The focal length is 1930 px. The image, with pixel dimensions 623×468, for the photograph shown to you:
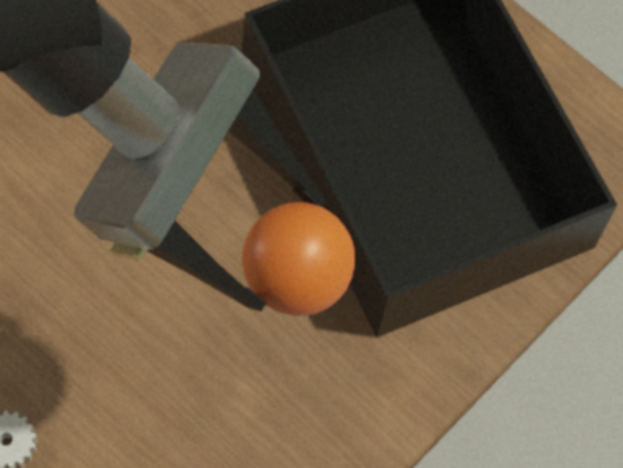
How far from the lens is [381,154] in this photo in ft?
4.929

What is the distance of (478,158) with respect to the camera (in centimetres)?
150.6

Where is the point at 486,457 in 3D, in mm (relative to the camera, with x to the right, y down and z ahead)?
(213, 273, 2390)

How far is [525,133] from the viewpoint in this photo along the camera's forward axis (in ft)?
4.978

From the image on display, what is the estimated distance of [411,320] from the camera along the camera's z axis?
1.445 meters

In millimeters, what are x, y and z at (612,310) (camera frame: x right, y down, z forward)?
(380, 96, 2475)

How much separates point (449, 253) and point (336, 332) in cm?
10.8

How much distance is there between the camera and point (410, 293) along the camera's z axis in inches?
54.41

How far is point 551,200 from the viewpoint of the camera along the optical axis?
1.497m

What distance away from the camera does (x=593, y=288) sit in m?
2.485

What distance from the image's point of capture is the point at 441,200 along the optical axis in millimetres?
1491

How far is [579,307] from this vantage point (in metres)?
2.473

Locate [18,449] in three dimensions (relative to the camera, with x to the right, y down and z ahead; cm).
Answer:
(-21.0, 15.5, 138.3)
